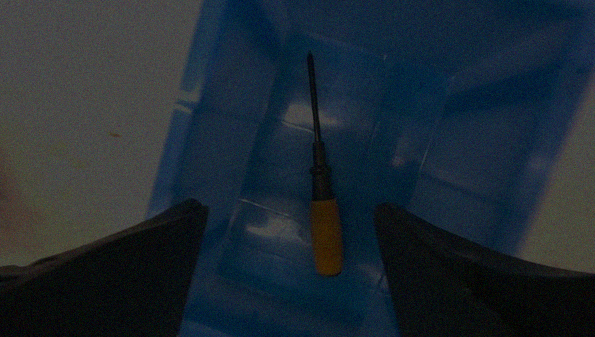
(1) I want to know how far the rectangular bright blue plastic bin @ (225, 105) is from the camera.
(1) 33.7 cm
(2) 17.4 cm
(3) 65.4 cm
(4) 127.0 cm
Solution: 2
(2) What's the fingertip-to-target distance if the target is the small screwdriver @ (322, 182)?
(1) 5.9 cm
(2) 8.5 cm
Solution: 2
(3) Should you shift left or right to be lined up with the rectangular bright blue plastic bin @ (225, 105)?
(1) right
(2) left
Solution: 2
